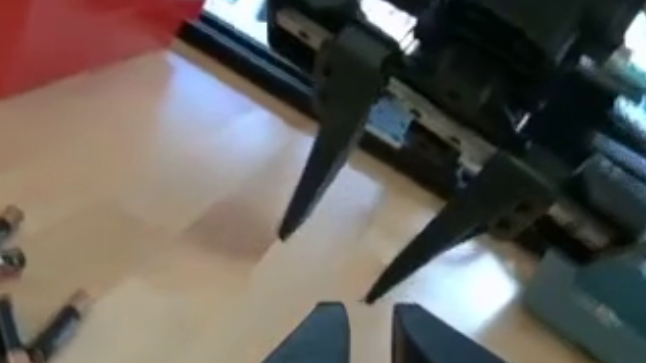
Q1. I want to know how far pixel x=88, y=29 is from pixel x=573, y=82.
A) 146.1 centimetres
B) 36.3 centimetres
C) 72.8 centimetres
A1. C)

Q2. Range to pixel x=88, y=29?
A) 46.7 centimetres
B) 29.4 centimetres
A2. A)

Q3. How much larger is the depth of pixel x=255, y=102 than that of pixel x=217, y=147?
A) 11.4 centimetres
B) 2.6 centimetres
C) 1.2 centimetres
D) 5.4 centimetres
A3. A)

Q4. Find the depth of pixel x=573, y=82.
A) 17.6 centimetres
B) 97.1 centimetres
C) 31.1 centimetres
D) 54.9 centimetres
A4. B)

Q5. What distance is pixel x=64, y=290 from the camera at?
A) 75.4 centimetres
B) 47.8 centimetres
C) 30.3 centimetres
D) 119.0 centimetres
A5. C)

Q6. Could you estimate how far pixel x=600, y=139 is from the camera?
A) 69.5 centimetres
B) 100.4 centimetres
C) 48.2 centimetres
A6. B)

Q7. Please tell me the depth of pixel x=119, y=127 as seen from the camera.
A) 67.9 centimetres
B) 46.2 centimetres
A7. B)

